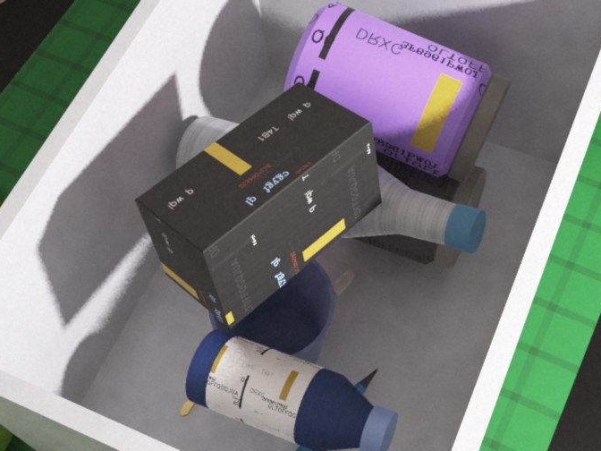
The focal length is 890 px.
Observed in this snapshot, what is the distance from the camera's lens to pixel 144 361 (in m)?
0.702

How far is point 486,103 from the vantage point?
59.5cm

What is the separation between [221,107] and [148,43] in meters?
0.161

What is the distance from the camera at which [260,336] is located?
0.700 metres

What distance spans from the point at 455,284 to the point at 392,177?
140mm

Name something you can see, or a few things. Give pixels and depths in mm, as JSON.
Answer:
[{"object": "box", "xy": [263, 201], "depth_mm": 502}, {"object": "bottle", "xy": [285, 395], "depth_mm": 548}, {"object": "jar", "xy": [402, 89], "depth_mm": 598}, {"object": "plug", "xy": [342, 283], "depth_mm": 711}]

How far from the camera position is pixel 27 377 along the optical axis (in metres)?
0.596

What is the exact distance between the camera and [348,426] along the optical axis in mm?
541

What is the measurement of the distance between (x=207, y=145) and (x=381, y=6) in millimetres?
172

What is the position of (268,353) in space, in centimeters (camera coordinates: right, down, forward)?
(-2.0, 8.2, 57.2)

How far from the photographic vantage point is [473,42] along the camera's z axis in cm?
67.5

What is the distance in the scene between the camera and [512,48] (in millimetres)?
662

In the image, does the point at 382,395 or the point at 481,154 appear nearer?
the point at 382,395

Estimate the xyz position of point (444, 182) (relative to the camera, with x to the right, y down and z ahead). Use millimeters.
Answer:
(106, -32, 656)

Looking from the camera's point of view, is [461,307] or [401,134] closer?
[401,134]

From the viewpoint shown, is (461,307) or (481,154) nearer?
(461,307)

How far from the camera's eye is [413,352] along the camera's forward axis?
2.262ft

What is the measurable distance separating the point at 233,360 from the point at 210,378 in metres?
0.019
